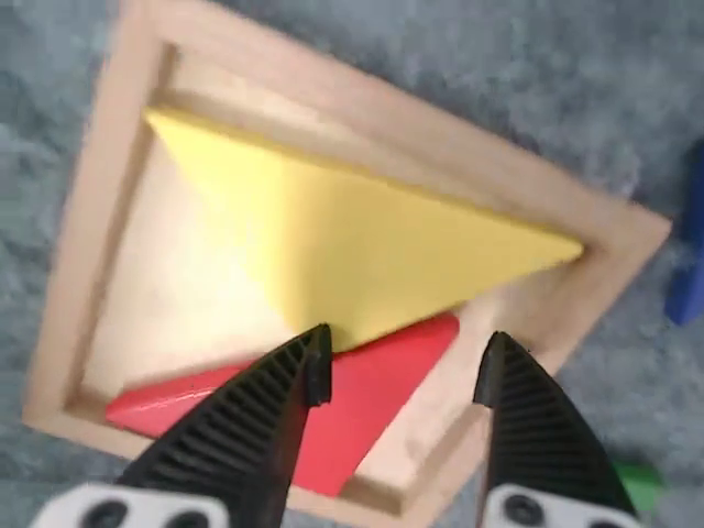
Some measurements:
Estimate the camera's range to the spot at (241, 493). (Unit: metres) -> 0.076 metres.
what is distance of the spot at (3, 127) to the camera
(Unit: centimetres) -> 11.0 centimetres.
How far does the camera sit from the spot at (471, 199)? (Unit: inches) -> 4.3 inches.
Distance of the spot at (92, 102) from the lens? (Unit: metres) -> 0.107 metres.
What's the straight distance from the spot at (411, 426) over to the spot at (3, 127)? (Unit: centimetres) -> 12.5 centimetres.
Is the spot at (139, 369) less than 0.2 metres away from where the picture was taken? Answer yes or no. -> Yes.
